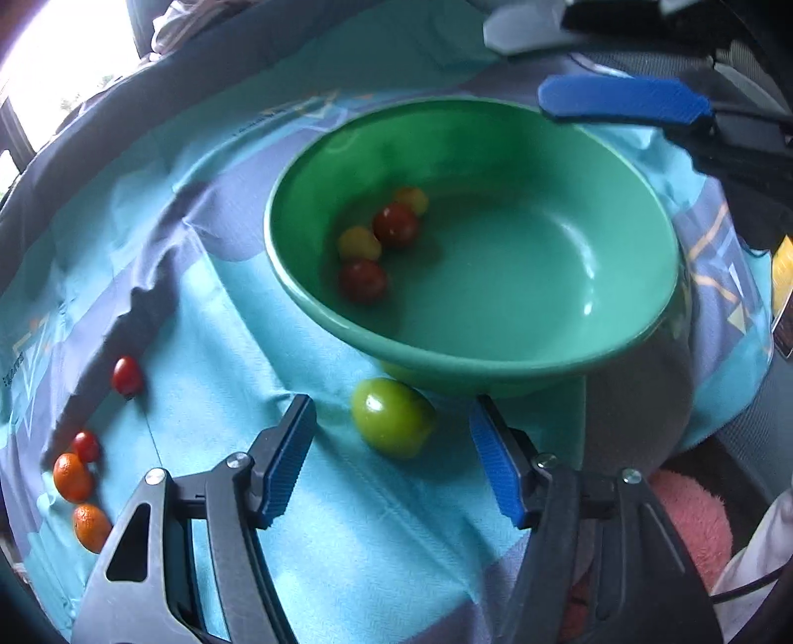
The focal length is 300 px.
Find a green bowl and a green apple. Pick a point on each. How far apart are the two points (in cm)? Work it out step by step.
Green bowl: pixel (619, 317), depth ~ 12.3 cm
Green apple: pixel (394, 417), depth ~ 12.3 cm
Difference across the image ~ 12.1 cm
Depth difference = 12.3 - 12.3 = 0.0 cm
Straight-line distance = sqrt(difference across the image**2 + depth difference**2) = sqrt(12.1**2 + 0.0**2) = 12.1 cm
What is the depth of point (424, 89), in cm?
37.5
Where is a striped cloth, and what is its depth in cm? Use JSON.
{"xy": [207, 307], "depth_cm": 15.6}
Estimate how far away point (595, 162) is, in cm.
14.2
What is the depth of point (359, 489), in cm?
12.1
